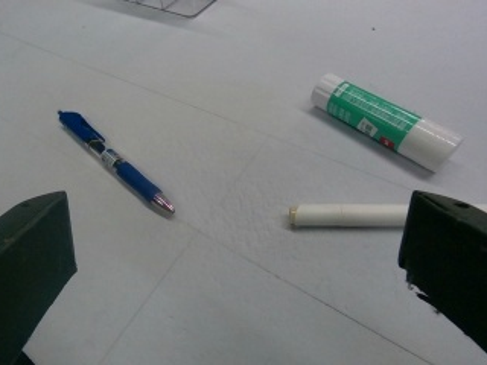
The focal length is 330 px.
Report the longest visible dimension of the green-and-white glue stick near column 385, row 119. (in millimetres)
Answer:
approx. 98 millimetres
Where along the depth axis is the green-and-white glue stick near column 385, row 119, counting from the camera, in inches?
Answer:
approx. 8.4 inches
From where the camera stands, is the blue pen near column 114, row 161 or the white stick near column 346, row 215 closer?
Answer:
the white stick
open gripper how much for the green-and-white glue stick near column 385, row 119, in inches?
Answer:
approx. 0.9 inches
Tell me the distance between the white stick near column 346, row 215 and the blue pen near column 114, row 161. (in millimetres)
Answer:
approx. 158 millimetres
